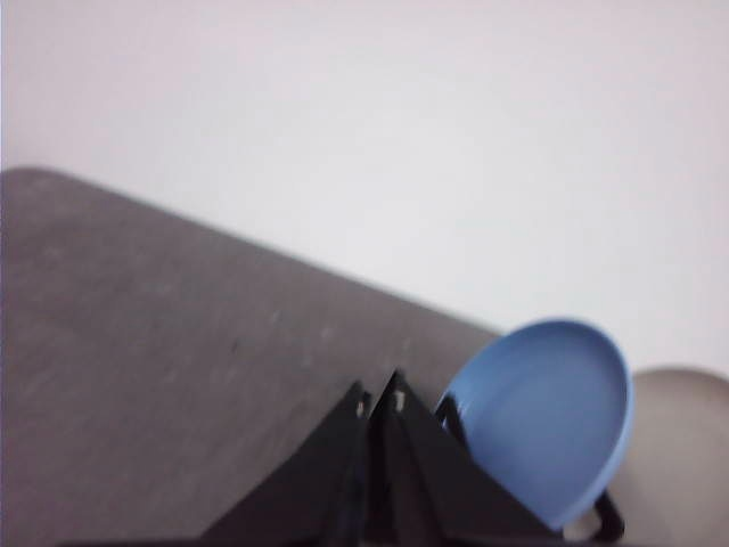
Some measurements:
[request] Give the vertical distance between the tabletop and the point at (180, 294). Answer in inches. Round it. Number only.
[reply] 0
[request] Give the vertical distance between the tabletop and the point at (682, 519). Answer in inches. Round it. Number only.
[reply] 4
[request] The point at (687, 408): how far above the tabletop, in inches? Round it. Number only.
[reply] 6
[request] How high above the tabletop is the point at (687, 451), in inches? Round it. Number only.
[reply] 5
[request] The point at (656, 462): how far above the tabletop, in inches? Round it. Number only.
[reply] 4
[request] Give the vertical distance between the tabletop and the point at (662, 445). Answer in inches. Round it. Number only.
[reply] 4
